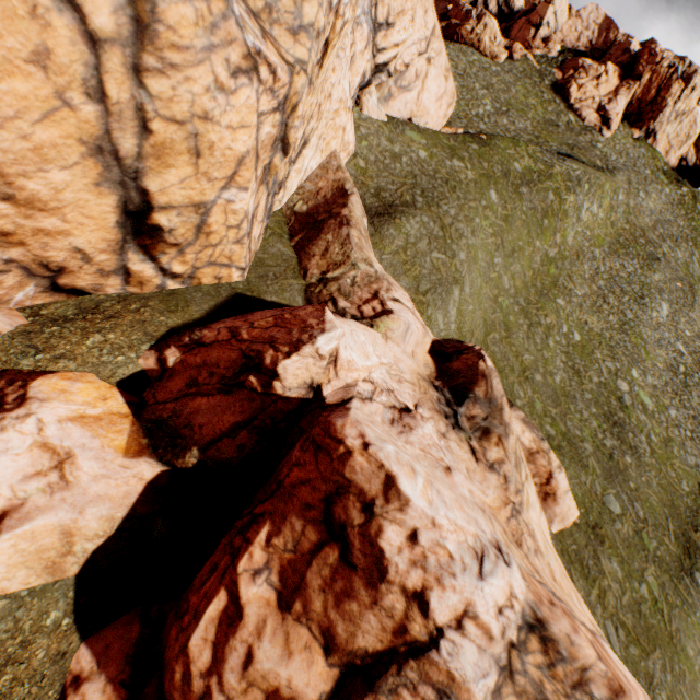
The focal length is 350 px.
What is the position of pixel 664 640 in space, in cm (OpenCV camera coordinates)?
(1595, 1473, 1775)

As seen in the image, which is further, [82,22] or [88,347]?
[88,347]

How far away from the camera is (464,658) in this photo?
756cm

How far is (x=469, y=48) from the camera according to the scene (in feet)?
172

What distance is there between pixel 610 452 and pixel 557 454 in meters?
6.05

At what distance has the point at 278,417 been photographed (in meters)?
11.3

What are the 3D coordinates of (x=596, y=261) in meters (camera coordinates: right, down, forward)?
(26.87, -9.59, 38.12)

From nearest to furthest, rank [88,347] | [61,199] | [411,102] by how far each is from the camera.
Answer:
[61,199]
[88,347]
[411,102]

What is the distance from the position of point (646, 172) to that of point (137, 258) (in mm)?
74364

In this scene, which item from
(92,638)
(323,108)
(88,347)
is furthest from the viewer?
(323,108)

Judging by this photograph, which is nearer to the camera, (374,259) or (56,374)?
(56,374)

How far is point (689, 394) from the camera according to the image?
116 ft

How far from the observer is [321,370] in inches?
484

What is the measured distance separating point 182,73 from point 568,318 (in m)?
33.8

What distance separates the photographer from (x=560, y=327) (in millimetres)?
30938

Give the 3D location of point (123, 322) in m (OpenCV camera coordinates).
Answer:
(-8.28, -1.02, 12.77)

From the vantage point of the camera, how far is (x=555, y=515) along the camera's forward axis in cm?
1852

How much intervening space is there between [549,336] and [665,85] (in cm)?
5933

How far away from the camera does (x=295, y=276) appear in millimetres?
17906

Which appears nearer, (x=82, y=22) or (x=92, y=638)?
(x=82, y=22)

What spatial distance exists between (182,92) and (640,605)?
29.4m

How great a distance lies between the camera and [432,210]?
23984 mm

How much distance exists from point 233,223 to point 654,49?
80.1 m
